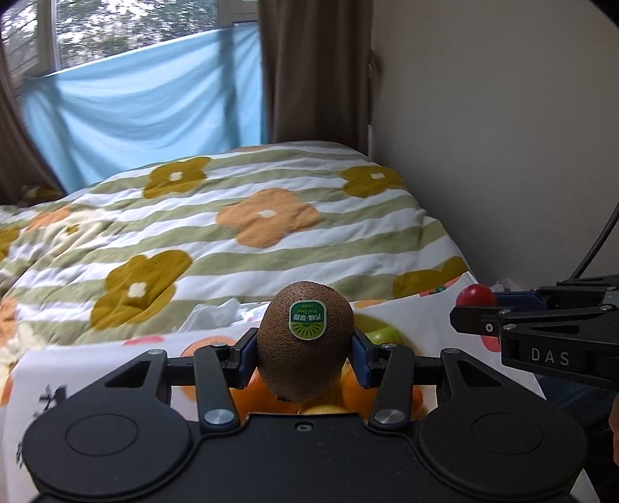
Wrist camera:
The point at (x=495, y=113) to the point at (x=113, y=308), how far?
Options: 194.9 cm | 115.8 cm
115.8 cm

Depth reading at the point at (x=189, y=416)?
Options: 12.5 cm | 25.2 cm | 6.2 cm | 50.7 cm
25.2 cm

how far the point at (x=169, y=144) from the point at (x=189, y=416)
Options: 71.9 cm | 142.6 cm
142.6 cm

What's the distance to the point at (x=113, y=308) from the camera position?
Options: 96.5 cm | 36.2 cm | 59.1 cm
59.1 cm

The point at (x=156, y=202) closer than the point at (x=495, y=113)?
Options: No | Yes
No

